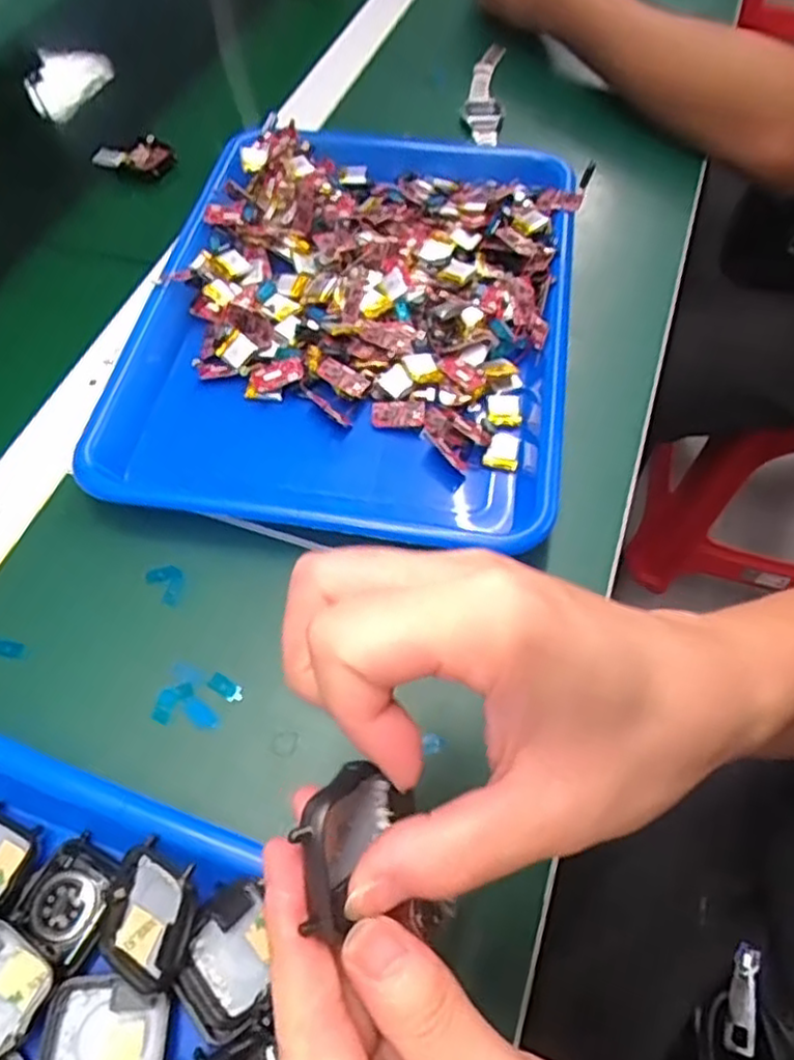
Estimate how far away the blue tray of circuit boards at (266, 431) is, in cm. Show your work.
Opposite edges: (80, 437), (563, 437)
Real size: about 30.3 cm
Size in pixels = 563 - 80 = 483 px
Focal length: about 710 px
Depth = focal length * real size / size in pixels = 710 * 30.3 / 483 = 44.5 cm
